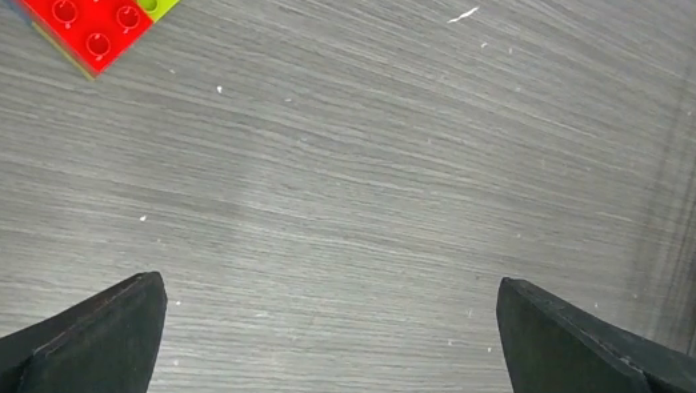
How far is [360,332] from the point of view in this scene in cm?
33.3

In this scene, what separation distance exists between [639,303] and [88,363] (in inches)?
17.69

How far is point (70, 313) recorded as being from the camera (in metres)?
0.106

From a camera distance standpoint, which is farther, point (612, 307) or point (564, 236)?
point (612, 307)

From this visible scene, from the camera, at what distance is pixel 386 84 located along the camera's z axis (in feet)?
1.080

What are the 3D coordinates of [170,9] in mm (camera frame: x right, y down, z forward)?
(-84, -88, 271)

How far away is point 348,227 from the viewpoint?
1.063 feet

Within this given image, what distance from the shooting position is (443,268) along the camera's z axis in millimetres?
358

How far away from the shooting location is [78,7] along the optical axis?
0.218 meters

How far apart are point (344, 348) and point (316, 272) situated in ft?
0.162

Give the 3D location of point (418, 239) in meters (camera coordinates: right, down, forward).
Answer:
(0.042, 0.026, 0.347)

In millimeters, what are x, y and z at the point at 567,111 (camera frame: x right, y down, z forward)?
(150, -58, 398)

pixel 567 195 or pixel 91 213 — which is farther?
pixel 567 195

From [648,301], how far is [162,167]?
389 mm

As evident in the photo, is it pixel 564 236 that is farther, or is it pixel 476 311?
pixel 564 236

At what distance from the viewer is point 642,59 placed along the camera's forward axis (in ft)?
1.412

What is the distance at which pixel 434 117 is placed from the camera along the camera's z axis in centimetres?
34.6

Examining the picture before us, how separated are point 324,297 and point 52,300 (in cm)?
13.7

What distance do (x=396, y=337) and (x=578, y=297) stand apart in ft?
0.511

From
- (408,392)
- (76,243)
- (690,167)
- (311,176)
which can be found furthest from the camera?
(690,167)

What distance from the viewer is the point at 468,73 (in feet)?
1.167

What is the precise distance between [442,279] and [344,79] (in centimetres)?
13.7

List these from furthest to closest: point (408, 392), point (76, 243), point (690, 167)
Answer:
point (690, 167) → point (408, 392) → point (76, 243)
